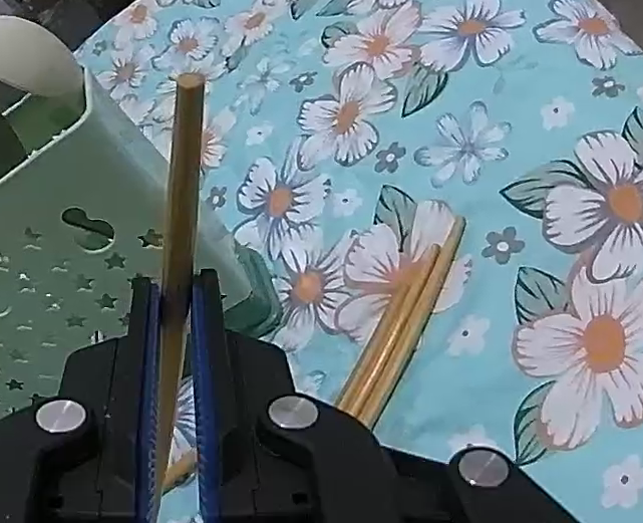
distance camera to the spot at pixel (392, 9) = 37.2cm
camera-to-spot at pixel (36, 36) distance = 20.6cm
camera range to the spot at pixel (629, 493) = 18.2cm
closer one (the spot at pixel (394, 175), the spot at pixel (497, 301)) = the spot at pixel (497, 301)
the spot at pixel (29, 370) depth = 27.5cm
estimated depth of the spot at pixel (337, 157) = 33.1cm
